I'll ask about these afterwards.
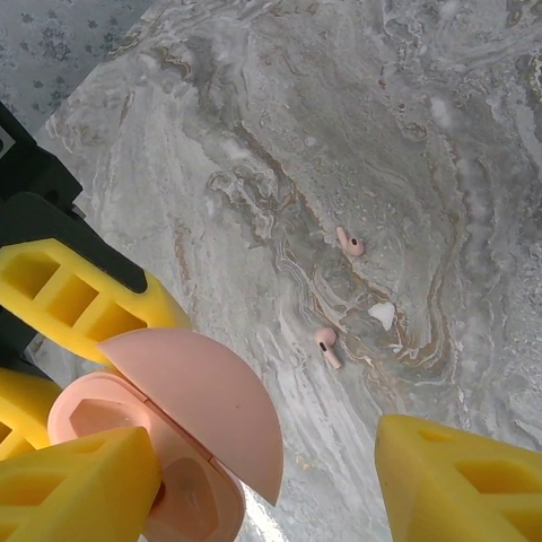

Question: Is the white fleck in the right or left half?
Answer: right

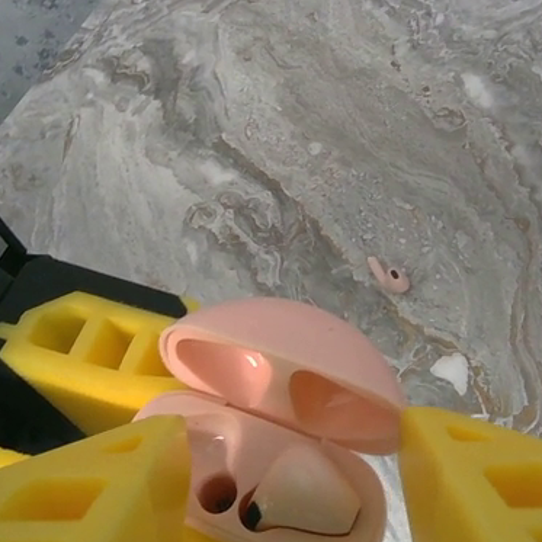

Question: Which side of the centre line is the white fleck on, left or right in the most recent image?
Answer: right

